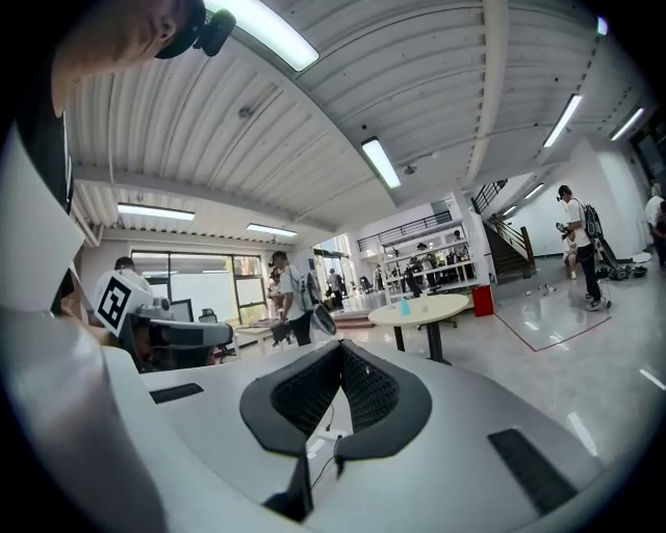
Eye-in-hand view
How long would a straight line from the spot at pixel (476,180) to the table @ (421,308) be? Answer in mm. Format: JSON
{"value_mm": 3641}

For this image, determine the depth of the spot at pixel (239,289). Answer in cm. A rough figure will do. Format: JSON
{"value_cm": 395}

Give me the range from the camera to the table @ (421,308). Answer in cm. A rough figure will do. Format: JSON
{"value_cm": 121}

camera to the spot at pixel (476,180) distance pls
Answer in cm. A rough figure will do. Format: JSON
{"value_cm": 265}

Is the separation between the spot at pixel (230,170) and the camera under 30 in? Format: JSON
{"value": false}

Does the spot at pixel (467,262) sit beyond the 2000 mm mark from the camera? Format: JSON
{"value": true}

